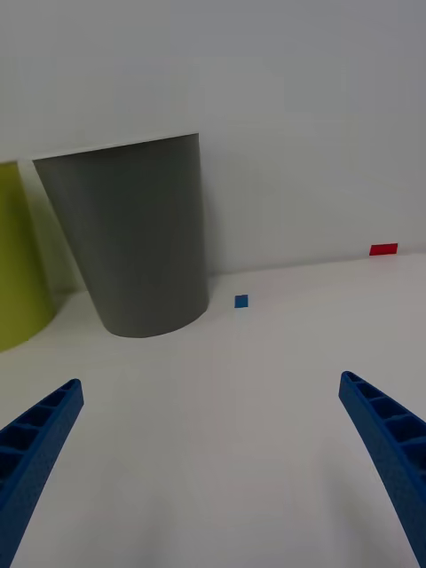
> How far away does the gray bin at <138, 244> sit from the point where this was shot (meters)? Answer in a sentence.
That's 0.389 m.
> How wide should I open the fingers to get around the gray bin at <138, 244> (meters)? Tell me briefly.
Approximately 0.166 m.
